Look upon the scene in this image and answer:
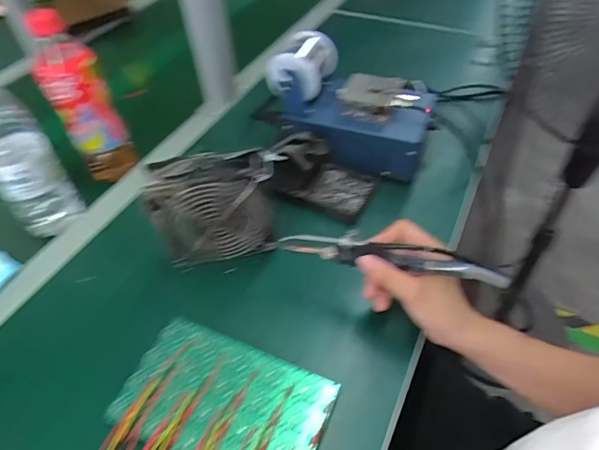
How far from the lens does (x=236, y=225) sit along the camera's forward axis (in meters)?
0.45

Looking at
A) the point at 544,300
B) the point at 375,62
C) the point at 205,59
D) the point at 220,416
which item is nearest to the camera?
the point at 220,416

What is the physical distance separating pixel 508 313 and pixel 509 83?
2.587 ft

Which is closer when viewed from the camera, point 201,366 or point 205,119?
point 201,366

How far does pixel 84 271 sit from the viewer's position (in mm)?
449

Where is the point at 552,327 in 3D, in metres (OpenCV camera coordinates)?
(0.738, 0.298, 1.224)

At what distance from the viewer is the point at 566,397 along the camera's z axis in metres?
0.35

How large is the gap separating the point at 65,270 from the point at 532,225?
1.70 meters

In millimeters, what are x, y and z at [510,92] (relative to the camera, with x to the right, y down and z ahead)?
(337, -211, 670)

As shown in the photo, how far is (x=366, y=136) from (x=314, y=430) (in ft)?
1.09

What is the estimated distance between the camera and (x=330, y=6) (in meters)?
0.95

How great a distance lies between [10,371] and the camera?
409 mm

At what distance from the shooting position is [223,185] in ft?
1.31

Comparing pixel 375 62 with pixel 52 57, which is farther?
pixel 375 62

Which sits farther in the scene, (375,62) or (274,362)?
(375,62)

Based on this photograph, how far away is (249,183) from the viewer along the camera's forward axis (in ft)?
1.33

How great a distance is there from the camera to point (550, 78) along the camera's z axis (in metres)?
0.58

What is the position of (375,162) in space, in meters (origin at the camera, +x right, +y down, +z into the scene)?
(0.097, -0.080, 0.537)

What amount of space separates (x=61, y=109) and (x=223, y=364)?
0.36 meters

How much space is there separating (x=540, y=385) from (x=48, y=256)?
0.52 metres

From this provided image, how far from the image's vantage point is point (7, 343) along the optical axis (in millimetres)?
416

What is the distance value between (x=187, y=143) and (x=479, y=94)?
473 mm

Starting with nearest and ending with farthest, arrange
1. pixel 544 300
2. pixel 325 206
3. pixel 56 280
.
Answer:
pixel 56 280 < pixel 325 206 < pixel 544 300
